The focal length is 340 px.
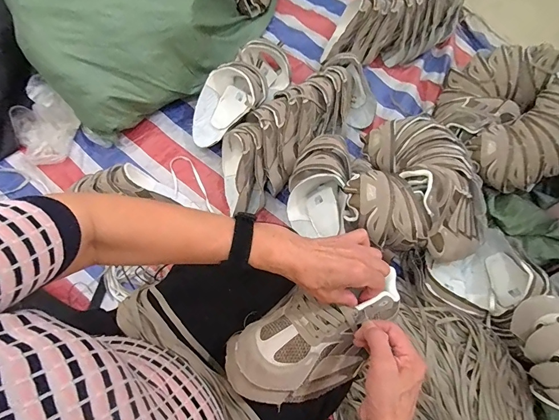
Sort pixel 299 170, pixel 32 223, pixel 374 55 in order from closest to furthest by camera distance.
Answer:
pixel 32 223 < pixel 299 170 < pixel 374 55

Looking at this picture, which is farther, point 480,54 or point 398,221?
point 480,54

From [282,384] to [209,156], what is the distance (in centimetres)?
71.5

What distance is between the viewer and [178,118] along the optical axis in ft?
3.337

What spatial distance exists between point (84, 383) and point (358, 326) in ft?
0.988

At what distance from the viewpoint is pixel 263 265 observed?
36.3 centimetres

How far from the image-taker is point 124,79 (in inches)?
34.30

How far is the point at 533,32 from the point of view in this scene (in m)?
1.177

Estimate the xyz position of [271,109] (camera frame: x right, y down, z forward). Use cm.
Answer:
(-2.0, -25.6, 85.6)

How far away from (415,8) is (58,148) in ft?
3.676

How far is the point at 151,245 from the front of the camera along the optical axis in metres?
0.336

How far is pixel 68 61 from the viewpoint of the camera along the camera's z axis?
83.5 cm

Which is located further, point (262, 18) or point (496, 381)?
point (262, 18)

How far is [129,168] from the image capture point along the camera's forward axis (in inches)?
33.49

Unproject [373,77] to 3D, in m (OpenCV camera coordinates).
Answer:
(0.302, -0.425, 1.077)

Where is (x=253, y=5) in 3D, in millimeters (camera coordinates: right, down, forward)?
(-86, -665, 1096)

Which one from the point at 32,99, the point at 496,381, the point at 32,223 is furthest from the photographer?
the point at 32,99

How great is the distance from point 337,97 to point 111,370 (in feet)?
2.694

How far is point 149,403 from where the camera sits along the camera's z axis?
0.270m

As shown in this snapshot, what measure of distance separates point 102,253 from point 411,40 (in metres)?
1.094

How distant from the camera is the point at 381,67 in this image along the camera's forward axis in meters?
1.089

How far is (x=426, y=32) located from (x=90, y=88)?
3.208 ft

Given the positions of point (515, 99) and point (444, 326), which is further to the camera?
point (515, 99)
